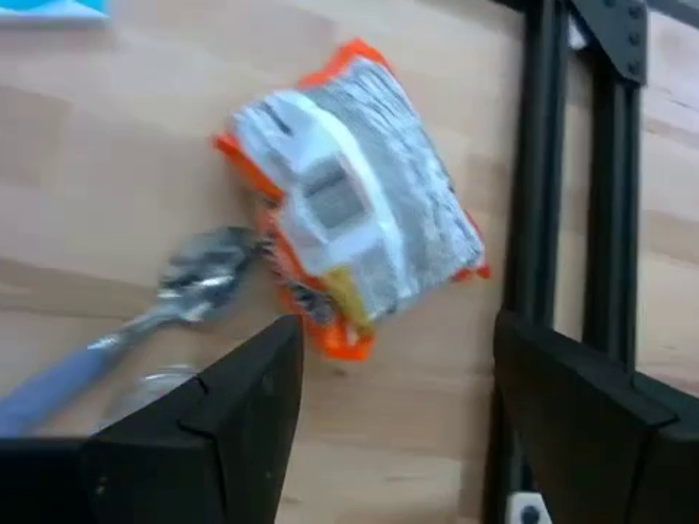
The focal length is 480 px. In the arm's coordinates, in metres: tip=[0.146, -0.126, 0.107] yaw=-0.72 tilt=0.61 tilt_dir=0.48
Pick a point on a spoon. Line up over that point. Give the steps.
Spoon: pixel (192, 284)
Spot straight below the gripper: (334, 347)
Offset right in the picture ≈ -0.061 m
Offset up in the picture ≈ 0.027 m
Picture right, in the arm's axes = (cos(yaw), sin(yaw)) = (cos(-0.72), sin(-0.72)) = (0.752, -0.659)
Picture up, in the arm's axes = (-sin(yaw), cos(yaw)) = (0.659, 0.752)
Move = offset right × picture right + offset up × picture up = -0.061 × (0.752, -0.659) + 0.027 × (0.659, 0.752) = (-0.028, 0.061) m
Goal = tip + move = (0.146, -0.126) + (-0.028, 0.061) = (0.118, -0.065) m
Distance to move = √((-0.028)² + 0.061²) = 0.067 m
Lined up before the move (within 0.02 m)? 0.067 ≥ 0.02, so no
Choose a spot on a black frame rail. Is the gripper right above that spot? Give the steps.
Black frame rail: pixel (613, 175)
Spot straight below the gripper: (334, 347)
Offset right in the picture ≈ 0.167 m
Offset up in the picture ≈ 0.101 m
Picture right, in the arm's axes = (cos(yaw), sin(yaw)) = (cos(-0.72), sin(-0.72)) = (0.752, -0.659)
Picture up, in the arm's axes = (-sin(yaw), cos(yaw)) = (0.659, 0.752)
Move = offset right × picture right + offset up × picture up = 0.167 × (0.752, -0.659) + 0.101 × (0.659, 0.752) = (0.192, -0.034) m
Goal = tip + move = (0.146, -0.126) + (0.192, -0.034) = (0.338, -0.160) m
Distance to move = √(0.192² + (-0.034)²) = 0.195 m
Lined up (within 0.02 m)? 0.195 ≥ 0.02, so no
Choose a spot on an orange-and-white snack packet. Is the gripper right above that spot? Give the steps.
Orange-and-white snack packet: pixel (353, 204)
Spot straight below the gripper: (334, 347)
Offset right in the picture ≈ 0.005 m
Offset up in the picture ≈ 0.060 m
Picture right, in the arm's axes = (cos(yaw), sin(yaw)) = (cos(-0.72), sin(-0.72)) = (0.752, -0.659)
Picture up, in the arm's axes = (-sin(yaw), cos(yaw)) = (0.659, 0.752)
Move = offset right × picture right + offset up × picture up = 0.005 × (0.752, -0.659) + 0.060 × (0.659, 0.752) = (0.043, 0.042) m
Goal = tip + move = (0.146, -0.126) + (0.043, 0.042) = (0.189, -0.084) m
Distance to move = √(0.043² + 0.042²) = 0.060 m
Lined up (within 0.02 m)? 0.060 ≥ 0.02, so no
